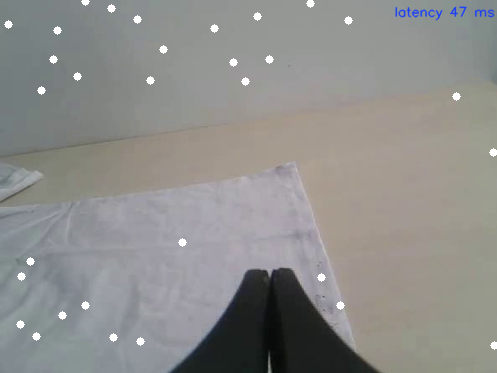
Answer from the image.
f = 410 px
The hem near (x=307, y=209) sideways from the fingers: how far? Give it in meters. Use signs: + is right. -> +0.046
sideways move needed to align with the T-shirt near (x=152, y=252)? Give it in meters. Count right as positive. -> -0.114
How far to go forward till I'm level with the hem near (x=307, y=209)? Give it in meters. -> 0.309
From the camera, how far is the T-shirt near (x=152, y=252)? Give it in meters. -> 0.417
